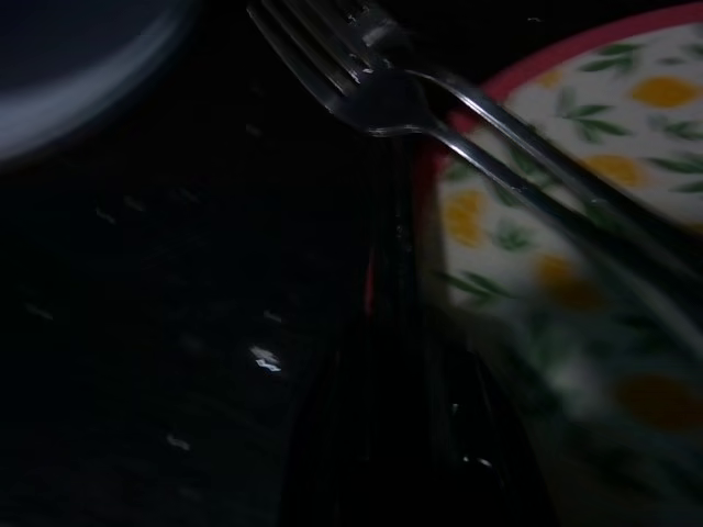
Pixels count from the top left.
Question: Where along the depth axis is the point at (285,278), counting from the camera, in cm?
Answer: ~13.9 cm.

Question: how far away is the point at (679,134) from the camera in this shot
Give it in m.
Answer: ~0.135 m.

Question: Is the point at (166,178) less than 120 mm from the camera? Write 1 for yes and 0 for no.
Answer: 0

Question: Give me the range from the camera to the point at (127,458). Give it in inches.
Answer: ~5.1 in.

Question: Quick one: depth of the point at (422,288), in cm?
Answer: ~11.6 cm.

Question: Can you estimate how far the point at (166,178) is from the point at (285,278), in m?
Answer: ~0.086 m.

